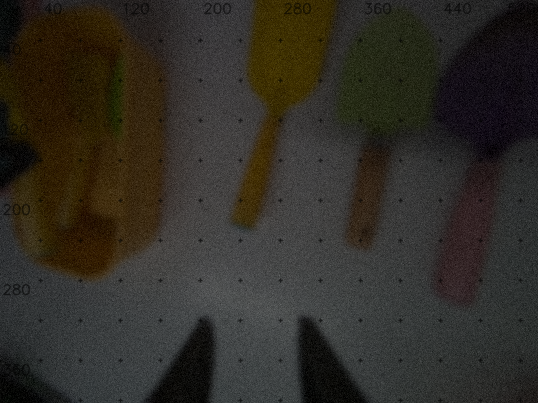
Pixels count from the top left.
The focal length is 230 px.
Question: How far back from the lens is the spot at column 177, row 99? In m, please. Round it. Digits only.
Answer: 0.25

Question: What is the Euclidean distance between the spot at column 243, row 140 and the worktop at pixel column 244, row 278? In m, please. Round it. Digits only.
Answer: 0.14

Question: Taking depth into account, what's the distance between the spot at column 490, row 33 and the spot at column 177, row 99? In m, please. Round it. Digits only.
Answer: 0.27

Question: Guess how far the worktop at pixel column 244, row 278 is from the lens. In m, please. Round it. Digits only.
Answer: 0.24

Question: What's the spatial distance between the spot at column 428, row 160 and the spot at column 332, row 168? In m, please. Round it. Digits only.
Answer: 0.08

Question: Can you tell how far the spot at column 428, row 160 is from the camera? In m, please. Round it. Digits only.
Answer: 0.20

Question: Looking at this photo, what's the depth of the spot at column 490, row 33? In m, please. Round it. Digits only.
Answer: 0.18

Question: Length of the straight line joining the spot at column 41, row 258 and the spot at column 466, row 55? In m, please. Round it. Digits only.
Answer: 0.43

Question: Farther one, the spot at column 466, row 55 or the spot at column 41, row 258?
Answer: spot at column 41, row 258

